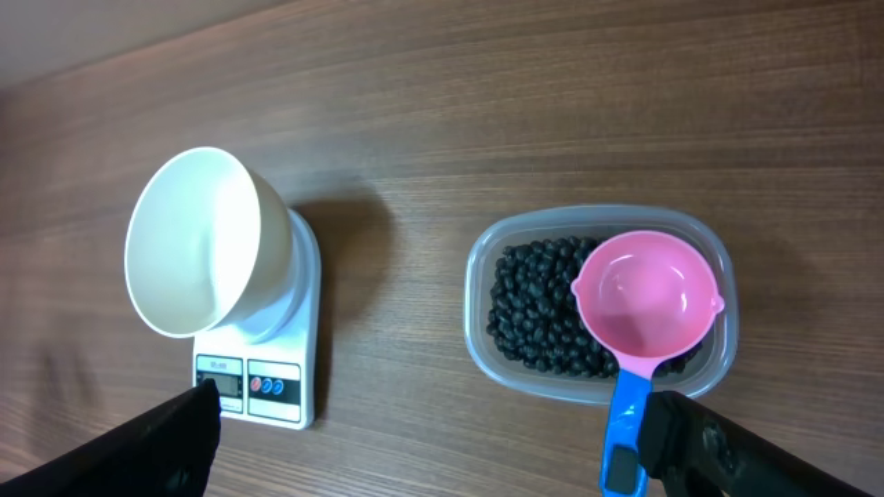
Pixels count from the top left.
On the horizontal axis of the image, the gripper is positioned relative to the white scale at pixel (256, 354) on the right.
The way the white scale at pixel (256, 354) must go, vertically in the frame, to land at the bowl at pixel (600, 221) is up.
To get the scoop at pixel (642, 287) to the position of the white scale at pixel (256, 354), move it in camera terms 0.306 meters to the left, 0.079 meters down and 0.160 meters forward.
